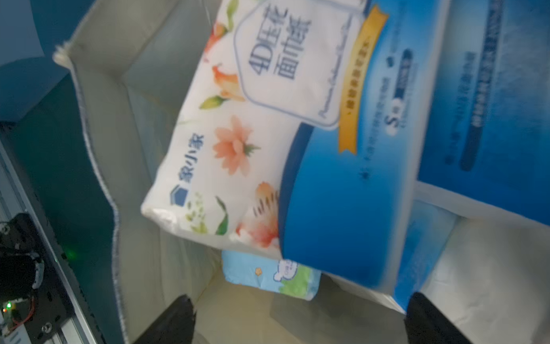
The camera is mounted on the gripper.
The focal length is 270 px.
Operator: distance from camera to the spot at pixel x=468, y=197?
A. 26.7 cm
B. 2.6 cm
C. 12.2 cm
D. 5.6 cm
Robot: C
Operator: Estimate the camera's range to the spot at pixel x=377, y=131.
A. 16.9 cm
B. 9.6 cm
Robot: B
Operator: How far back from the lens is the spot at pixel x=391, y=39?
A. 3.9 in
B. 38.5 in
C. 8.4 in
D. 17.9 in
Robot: A
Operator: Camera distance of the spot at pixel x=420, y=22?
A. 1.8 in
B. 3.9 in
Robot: B
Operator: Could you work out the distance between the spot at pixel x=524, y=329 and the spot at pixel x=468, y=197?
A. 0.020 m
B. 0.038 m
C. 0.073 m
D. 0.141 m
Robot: C
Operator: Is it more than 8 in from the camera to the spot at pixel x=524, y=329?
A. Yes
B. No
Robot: B
